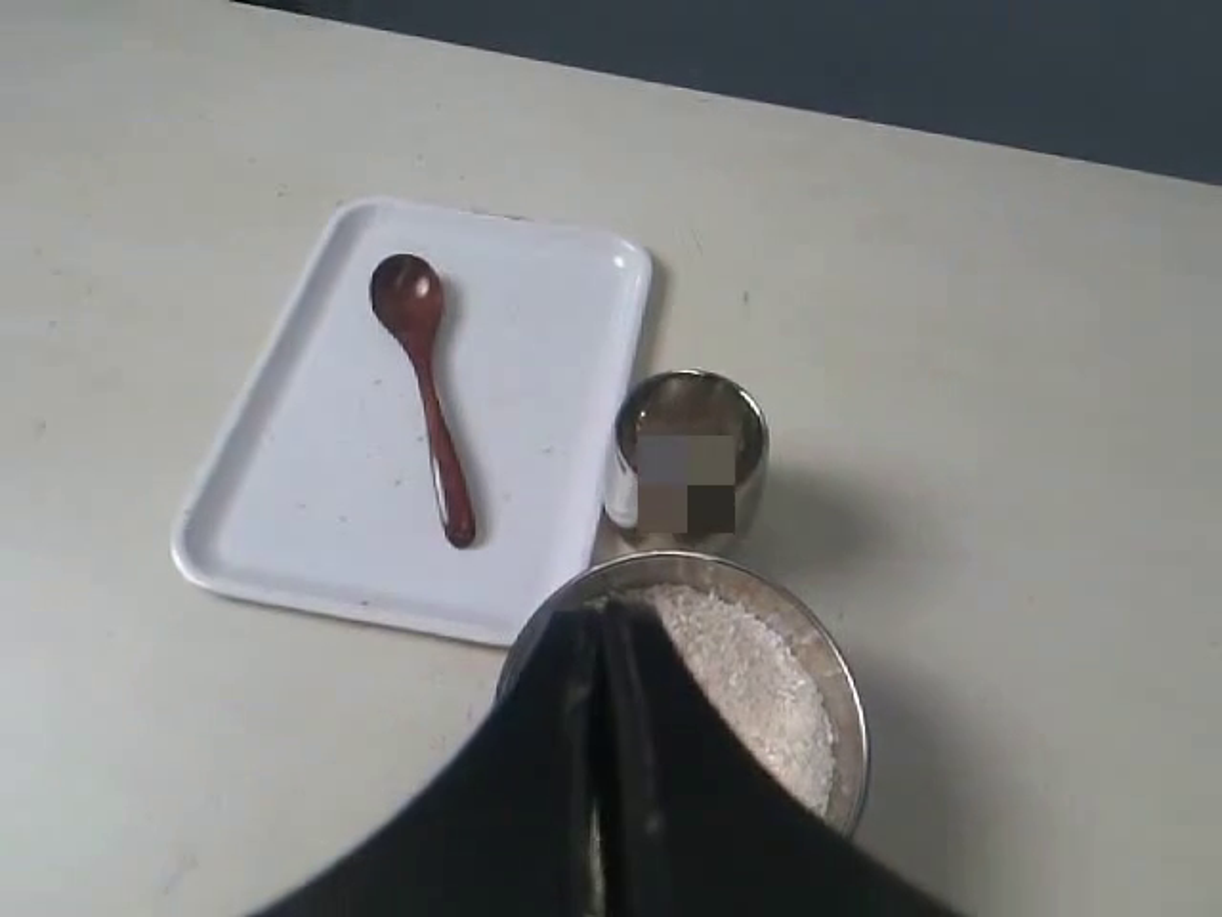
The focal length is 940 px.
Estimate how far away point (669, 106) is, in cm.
62.9
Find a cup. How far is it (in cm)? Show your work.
Pixel: (690, 449)
Edge pixels: (611, 451), (764, 473)
Apparent span = √((764 − 611)² + (473 − 451)²) = 155 px
Physical span ≈ 6.4 cm
Depth = focal length × physical span ÷ apparent span = 940 × 6.4 ÷ 155 = 38.8 cm
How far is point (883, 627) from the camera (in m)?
0.429
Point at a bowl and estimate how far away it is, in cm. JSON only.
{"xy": [652, 568], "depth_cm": 38.2}
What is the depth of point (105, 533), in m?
0.448
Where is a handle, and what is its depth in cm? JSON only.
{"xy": [455, 511], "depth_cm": 44.7}
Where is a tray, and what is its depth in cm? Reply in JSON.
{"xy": [308, 514], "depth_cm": 45.2}
